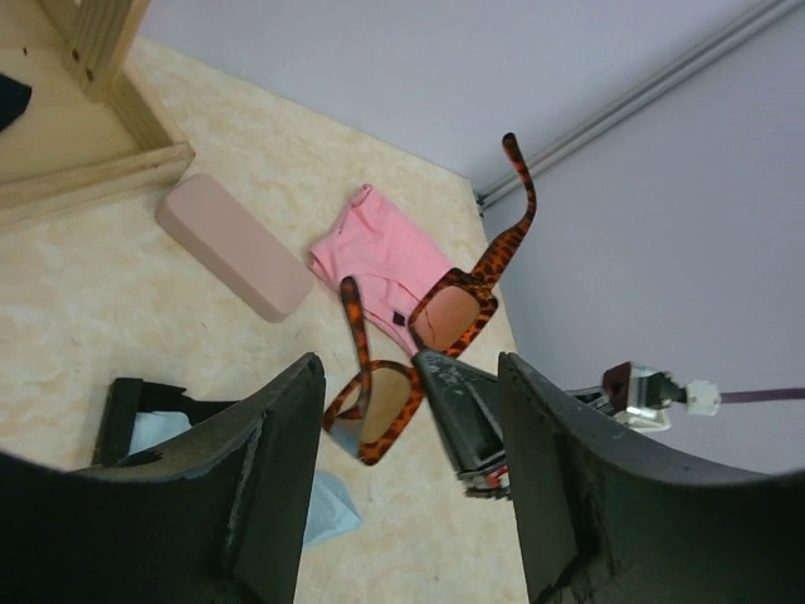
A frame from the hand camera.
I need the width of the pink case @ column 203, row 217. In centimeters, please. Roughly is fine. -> 7 cm.
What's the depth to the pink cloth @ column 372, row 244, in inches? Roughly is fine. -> 25 in.
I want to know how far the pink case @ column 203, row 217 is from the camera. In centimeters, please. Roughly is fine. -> 47 cm.
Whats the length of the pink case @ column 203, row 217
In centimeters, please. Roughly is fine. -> 16 cm.
